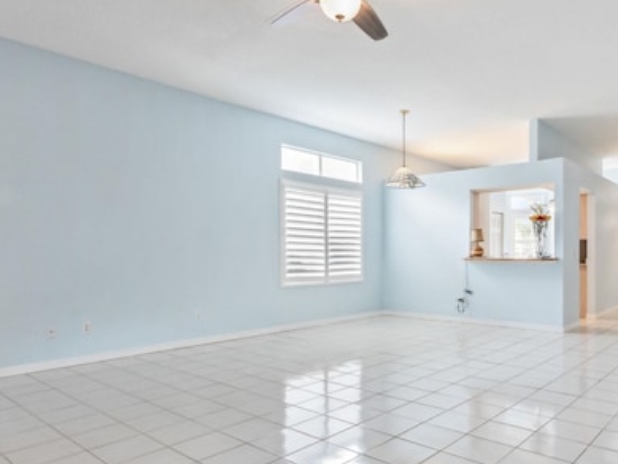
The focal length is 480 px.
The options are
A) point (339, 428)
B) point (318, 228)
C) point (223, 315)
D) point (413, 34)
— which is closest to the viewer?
point (339, 428)

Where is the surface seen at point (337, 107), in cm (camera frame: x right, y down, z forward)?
(41, -163, 650)

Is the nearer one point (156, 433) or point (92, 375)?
point (156, 433)

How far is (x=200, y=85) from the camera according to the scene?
5.90 m

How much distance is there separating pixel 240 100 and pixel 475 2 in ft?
11.3

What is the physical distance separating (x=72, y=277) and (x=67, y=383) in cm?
116

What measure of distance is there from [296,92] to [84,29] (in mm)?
2253

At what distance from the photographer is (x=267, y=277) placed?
268 inches

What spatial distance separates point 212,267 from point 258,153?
1698 mm

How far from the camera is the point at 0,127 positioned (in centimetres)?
486

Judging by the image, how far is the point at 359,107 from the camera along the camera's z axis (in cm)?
646

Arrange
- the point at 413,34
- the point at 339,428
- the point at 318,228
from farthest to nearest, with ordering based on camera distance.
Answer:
the point at 318,228 > the point at 413,34 > the point at 339,428

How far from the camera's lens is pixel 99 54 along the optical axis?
5190mm

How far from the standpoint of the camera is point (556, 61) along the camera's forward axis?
4.68m

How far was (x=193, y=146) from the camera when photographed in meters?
6.18

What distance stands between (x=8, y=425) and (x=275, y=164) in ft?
14.6

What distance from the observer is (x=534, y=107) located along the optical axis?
20.2 feet

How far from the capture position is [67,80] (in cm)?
525

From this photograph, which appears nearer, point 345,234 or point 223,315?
point 223,315

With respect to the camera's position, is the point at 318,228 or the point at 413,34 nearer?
the point at 413,34

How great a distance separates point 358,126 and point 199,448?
5.58 m

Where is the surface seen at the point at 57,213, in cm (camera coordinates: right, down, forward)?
(-240, -16, 511)

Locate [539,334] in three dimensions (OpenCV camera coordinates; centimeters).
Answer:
(312, 138, 613)
